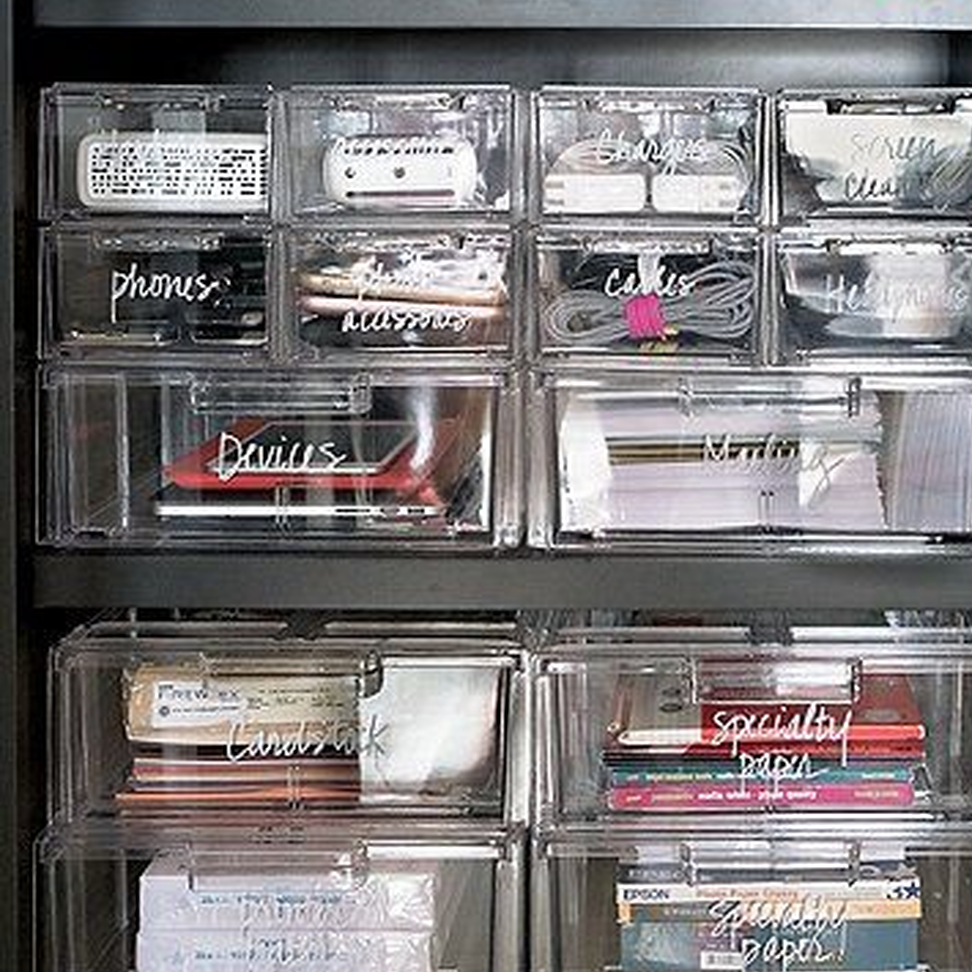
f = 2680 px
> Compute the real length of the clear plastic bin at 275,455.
Probably 340mm.
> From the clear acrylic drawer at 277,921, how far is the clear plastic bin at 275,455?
Around 344mm, point to point.
